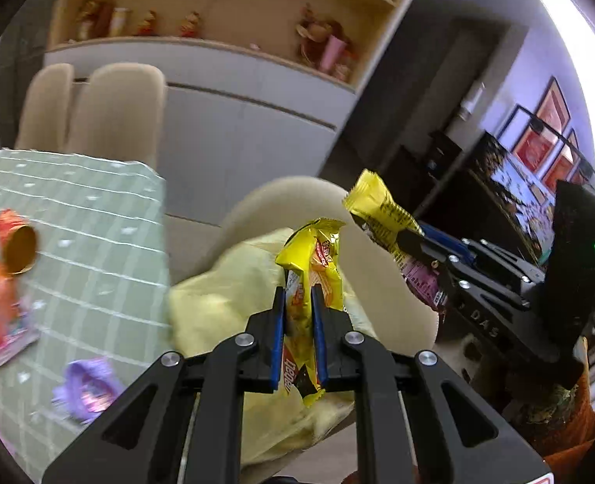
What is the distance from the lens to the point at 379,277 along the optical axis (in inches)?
11.99

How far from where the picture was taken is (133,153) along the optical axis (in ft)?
2.01

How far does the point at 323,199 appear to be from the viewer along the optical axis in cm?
33.5

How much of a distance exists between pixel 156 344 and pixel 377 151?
9.401 ft

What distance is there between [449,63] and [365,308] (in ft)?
9.41

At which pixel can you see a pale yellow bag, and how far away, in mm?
(230, 300), 204 mm

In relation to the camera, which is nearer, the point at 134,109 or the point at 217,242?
the point at 217,242

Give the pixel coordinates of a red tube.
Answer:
(16,241)

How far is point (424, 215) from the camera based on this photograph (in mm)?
1802

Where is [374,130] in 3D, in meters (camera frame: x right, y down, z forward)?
(0.921, -1.319, 2.515)

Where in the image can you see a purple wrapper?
[86,389]

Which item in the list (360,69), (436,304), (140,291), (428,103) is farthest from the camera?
(428,103)

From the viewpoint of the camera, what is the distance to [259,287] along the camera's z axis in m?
0.22

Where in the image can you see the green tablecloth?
(86, 222)

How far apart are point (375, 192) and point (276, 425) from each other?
0.20 meters

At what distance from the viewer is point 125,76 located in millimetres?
477

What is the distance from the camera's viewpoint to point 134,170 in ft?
1.14

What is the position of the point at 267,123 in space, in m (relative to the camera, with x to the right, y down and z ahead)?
(-0.129, -0.505, 0.923)

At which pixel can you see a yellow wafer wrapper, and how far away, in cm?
[315,261], 13.0 cm

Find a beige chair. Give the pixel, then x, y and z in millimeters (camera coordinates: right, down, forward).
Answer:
(300, 199), at (4, -62, 342)

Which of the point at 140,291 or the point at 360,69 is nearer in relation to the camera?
the point at 140,291

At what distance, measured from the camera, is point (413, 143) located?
233.2 cm

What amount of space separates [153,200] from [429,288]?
38.4 cm
